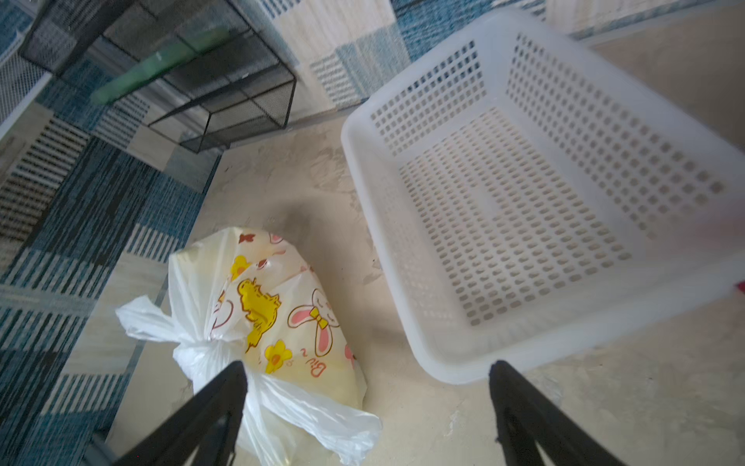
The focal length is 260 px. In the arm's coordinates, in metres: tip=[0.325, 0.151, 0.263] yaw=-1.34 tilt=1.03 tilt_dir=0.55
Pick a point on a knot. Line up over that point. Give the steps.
Knot: at (201, 350)
Spot straight below the gripper: (455, 381)
Gap right in the image ≈ -0.215 m
Gap up in the image ≈ 0.023 m
Image right, in the arm's axes = (cos(yaw), sin(yaw)) = (cos(-1.34), sin(-1.34)) = (0.229, -0.973)
Image up, in the arm's axes = (-sin(yaw), cos(yaw)) = (0.973, 0.229)
Move = gap right × image right + gap up × image up = -0.215 × (0.229, -0.973) + 0.023 × (0.973, 0.229) = (-0.027, 0.214) m
New position = tip + move = (0.325, 0.151) + (-0.027, 0.214) = (0.298, 0.365) m
Length of the move = √((-0.027)² + 0.214²) = 0.216 m
Lined up to begin with (within 0.02 m)? 0.216 ≥ 0.02, so no
